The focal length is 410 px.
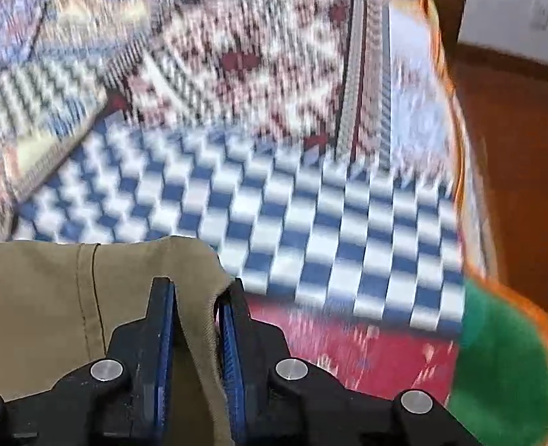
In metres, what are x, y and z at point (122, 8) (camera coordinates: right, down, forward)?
(-0.174, -0.258, 0.413)

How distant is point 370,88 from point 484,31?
1.321 meters

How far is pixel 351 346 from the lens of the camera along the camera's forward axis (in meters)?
0.194

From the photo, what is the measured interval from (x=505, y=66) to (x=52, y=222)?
5.323 feet

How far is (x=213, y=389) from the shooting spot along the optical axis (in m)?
0.109

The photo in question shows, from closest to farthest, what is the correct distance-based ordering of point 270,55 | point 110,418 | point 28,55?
1. point 110,418
2. point 270,55
3. point 28,55

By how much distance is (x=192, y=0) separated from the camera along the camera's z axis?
382mm

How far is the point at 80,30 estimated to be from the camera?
40.4cm

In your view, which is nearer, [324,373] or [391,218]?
[324,373]

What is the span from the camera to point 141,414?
0.223ft

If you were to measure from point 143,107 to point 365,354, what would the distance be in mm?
232

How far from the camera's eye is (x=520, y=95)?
1222mm

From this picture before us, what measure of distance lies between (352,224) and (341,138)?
71mm

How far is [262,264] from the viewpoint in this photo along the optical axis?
0.215 metres

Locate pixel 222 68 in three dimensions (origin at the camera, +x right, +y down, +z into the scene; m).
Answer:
(-0.040, -0.127, 0.317)

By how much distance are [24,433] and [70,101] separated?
10.68 inches

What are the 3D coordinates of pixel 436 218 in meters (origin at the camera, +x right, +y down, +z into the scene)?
(0.099, -0.001, 0.232)

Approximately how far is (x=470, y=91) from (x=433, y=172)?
1.191 metres

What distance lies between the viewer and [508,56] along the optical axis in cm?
127.4

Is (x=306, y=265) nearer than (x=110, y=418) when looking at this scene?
No

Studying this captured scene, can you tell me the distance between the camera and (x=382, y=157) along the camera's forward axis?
0.261 m

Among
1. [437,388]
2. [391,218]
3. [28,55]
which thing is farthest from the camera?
[28,55]
